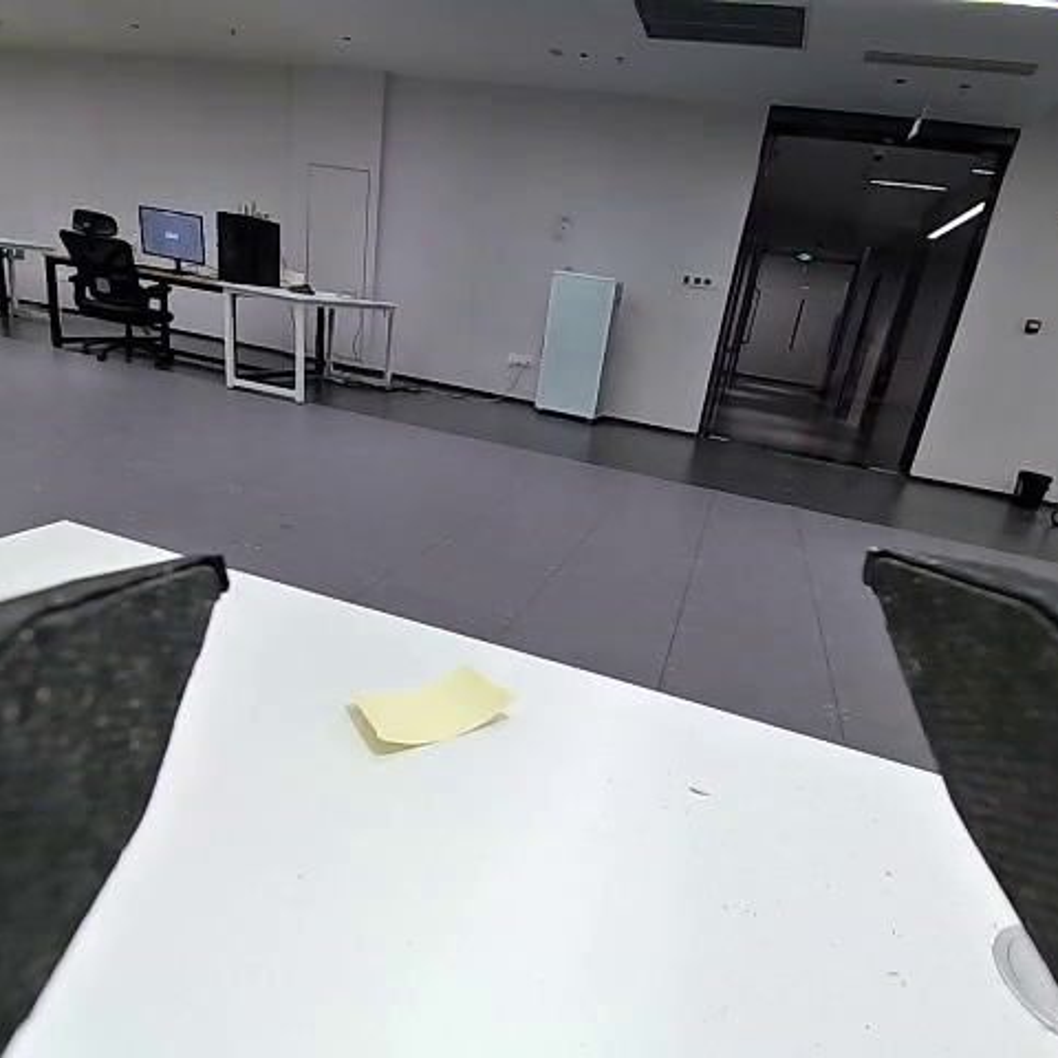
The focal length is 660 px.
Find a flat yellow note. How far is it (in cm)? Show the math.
Location: (435, 708)
Opposite edges: (361, 729), (505, 690)
Size in the image = √((505 - 361)² + (729 - 690)²) = 149 px
Physical size ≈ 10.2 cm
Distance = focal length · physical size / size in the image = 660 · 10.2 / 149 = 45.2 cm
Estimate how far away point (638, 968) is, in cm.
30.2
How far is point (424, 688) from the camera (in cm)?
46.7
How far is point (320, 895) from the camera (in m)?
0.307
